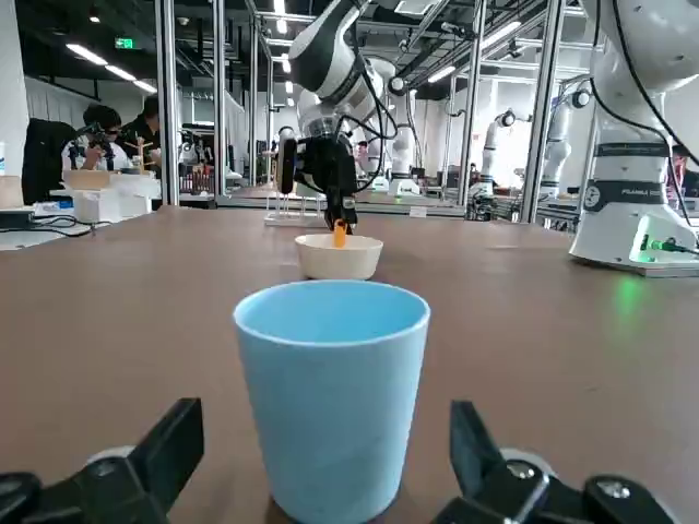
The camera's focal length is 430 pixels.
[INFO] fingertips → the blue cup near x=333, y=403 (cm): 1
